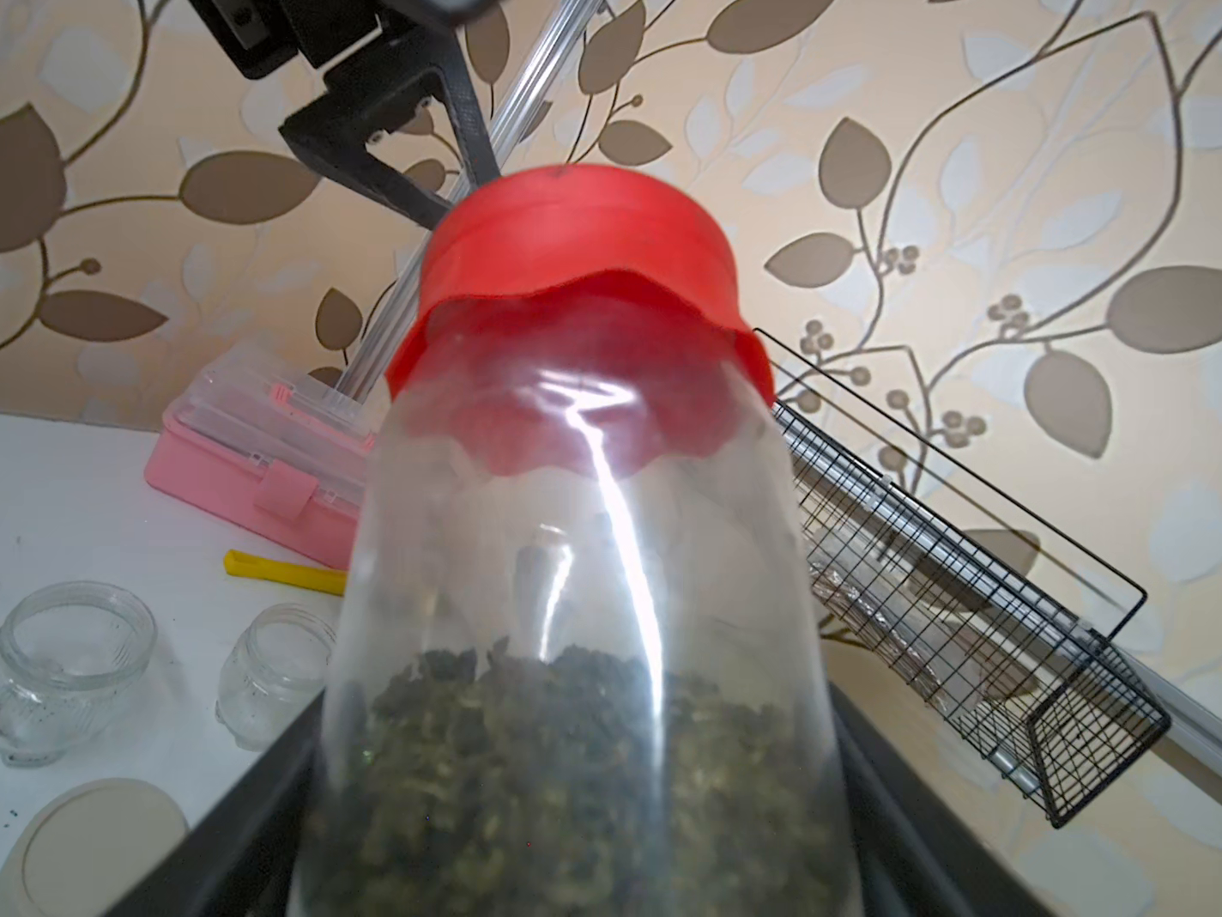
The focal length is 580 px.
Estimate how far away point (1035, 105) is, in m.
0.560
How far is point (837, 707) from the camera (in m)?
0.091
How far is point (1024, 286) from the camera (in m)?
0.536
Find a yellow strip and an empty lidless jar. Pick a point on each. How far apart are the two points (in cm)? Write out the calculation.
Yellow strip: pixel (279, 573), depth ≈ 59.9 cm
Empty lidless jar: pixel (61, 672), depth ≈ 34.5 cm
Gap in the image plane ≈ 1.9 cm
Depth gap = 59.9 − 34.5 = 25.4 cm
Total distance = √(gap in the image plane² + depth gap²) = √(1.9² + 25.4²) = 25.5 cm
